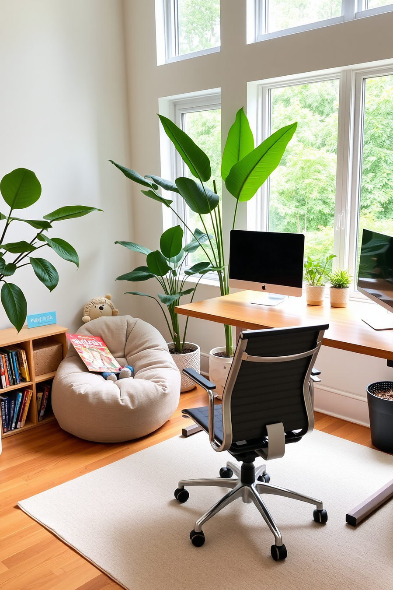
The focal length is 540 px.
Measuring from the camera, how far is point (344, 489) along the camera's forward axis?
8.63ft

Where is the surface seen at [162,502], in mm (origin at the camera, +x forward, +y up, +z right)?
(2559, -980, -161)

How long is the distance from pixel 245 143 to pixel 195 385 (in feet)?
5.97

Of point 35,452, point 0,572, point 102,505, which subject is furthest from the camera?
point 35,452

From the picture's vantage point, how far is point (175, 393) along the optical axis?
3321 millimetres

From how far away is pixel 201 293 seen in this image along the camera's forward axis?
13.5 feet

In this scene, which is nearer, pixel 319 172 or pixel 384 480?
pixel 384 480

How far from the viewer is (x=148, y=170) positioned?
14.2 ft

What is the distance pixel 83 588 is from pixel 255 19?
3.36 meters

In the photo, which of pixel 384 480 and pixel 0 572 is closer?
pixel 0 572

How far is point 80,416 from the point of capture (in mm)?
3119

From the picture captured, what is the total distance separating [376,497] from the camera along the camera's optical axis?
2.49m

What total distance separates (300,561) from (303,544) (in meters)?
0.11

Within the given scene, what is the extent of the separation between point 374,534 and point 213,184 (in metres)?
2.43

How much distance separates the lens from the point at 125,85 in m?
4.33

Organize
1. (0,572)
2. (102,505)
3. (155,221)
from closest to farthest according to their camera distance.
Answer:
(0,572) → (102,505) → (155,221)

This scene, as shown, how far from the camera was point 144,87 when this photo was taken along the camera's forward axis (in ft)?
13.9

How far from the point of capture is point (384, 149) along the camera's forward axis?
3.14 meters

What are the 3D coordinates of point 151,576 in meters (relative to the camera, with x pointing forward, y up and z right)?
(2.07, -1.07, -0.17)

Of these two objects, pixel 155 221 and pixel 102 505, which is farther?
pixel 155 221

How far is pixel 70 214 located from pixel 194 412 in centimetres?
122

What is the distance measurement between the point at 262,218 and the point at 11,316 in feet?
6.44

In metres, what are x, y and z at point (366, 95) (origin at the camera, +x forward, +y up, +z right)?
(3.17, 1.18, 1.01)
